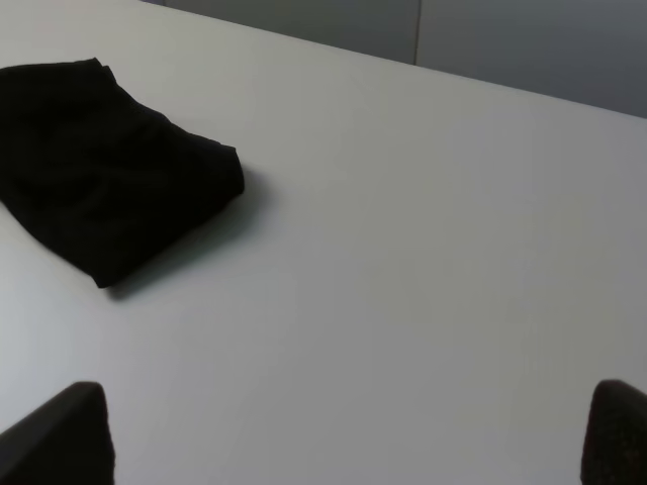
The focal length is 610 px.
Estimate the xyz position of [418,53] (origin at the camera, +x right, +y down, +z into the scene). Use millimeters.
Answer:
(127, -254, 804)

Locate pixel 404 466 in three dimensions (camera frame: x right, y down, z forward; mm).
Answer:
(52, 136, 379)

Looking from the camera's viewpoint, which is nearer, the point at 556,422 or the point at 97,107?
the point at 556,422

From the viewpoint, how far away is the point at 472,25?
2.445ft

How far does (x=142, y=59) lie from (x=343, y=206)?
0.337 meters

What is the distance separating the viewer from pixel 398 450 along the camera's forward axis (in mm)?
386

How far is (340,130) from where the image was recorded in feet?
1.994

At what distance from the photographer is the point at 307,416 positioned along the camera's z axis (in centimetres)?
40.3

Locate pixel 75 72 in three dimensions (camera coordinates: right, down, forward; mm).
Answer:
(-220, -156, 551)

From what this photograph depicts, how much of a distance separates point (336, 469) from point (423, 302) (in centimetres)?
14.4

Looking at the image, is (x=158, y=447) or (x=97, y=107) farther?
(x=97, y=107)

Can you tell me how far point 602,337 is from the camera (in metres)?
0.438

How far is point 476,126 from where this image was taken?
605 millimetres

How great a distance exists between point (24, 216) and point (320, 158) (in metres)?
0.262

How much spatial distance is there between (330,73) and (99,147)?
275 mm

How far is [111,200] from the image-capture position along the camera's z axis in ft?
1.615

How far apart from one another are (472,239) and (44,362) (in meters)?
0.340

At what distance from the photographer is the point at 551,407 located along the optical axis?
15.87 inches

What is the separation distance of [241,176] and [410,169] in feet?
0.515

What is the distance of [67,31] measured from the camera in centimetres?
75.5
